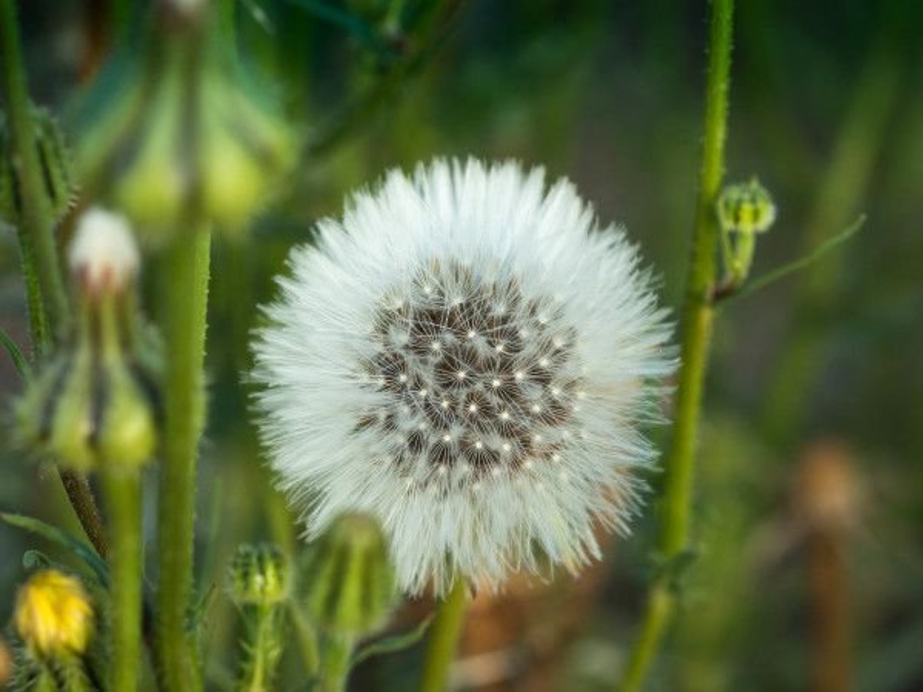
Quick check: width of the green leaf @ (800, 260), in centimeters?
Maybe 0.1 cm.
To pick up the dandelion seed, how wide is it across, in centimeters?
Somewhere near 3.1 cm.
What gripper opening do I need for the seed cluster center, in centimeters?
Best guess: 1.7 cm.
What's the depth of the green leaf @ (800, 260) in this frame, in centimeters?
The depth is 17.6 cm.
